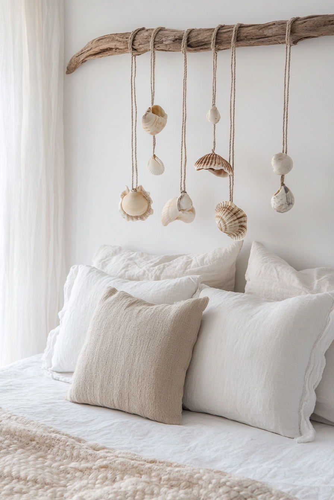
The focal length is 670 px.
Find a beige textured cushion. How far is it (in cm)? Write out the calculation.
Location: (138, 356)
Endpoints: (98, 405), (204, 297)
Size in the image = √((204 − 98)² + (405 − 297)²) = 151 px
Actual size ≈ 42.4 cm
Depth = focal length × actual size ÷ size in the image = 670 × 42.4 ÷ 151 = 188.1 cm
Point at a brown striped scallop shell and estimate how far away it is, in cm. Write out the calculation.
Location: (214, 165)
Endpoints: (197, 160), (232, 170)
Size in the image = √((232 − 197)² + (170 − 160)²) = 36 px
Actual size ≈ 12.1 cm
Depth = focal length × actual size ÷ size in the image = 670 × 12.1 ÷ 36 = 225.2 cm
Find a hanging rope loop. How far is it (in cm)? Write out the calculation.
Location: (233, 109)
Endpoints: (230, 201), (237, 24)
Size in the image = √((237 − 230)² + (201 − 24)²) = 177 px
Actual size ≈ 60.5 cm
Depth = focal length × actual size ÷ size in the image = 670 × 60.5 ÷ 177 = 229.0 cm
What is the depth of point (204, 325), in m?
1.942
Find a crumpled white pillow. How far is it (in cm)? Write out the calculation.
Location: (87, 304)
Endpoints: (47, 340), (198, 276)
Size in the image = √((198 − 47)² + (340 − 276)²) = 164 px
Actual size ≈ 52.4 cm
Depth = focal length × actual size ÷ size in the image = 670 × 52.4 ÷ 164 = 214.1 cm
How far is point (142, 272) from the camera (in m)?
2.288
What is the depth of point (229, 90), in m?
2.297
